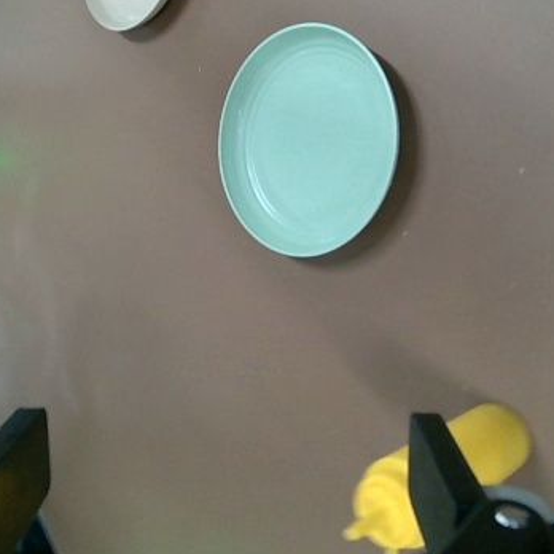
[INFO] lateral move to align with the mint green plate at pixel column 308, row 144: 44 mm right
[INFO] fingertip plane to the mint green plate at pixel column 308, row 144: 391 mm
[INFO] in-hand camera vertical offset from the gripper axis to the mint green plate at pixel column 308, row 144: 66 mm up
